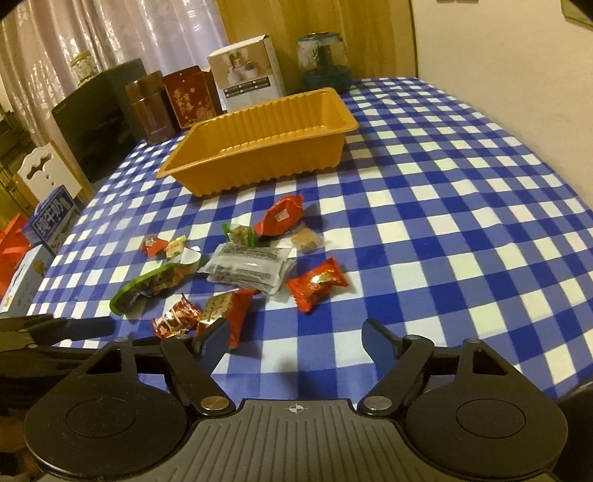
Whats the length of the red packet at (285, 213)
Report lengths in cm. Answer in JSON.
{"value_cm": 5.6}

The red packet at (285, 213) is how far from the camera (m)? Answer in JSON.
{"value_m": 0.277}

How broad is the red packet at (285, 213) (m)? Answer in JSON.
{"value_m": 0.029}

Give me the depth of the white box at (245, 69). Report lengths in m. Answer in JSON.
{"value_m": 0.513}

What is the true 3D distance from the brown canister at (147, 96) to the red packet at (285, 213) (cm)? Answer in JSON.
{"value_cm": 59.4}

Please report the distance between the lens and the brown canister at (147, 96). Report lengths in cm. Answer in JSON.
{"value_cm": 55.1}

